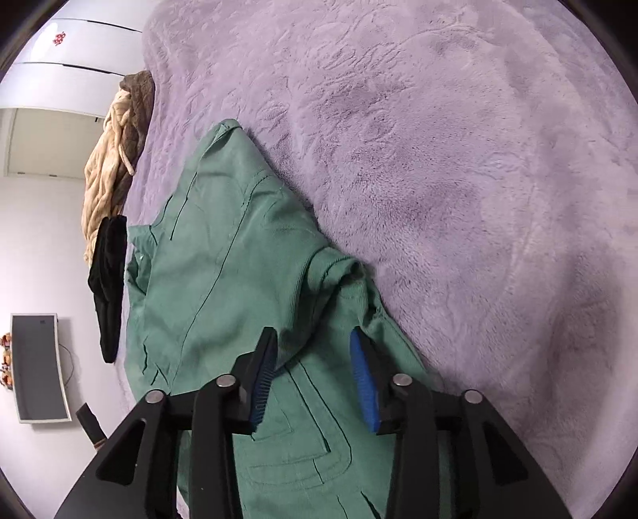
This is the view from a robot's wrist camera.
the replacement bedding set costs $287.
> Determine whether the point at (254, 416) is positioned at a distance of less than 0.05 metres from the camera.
no
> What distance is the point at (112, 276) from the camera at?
approximately 0.433 metres
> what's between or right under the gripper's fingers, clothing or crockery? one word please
clothing
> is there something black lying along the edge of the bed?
yes, there is
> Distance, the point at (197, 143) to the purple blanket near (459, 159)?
approximately 0.298 metres
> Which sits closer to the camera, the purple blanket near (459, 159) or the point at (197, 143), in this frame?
the purple blanket near (459, 159)
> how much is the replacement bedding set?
$287
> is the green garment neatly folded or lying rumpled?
lying rumpled
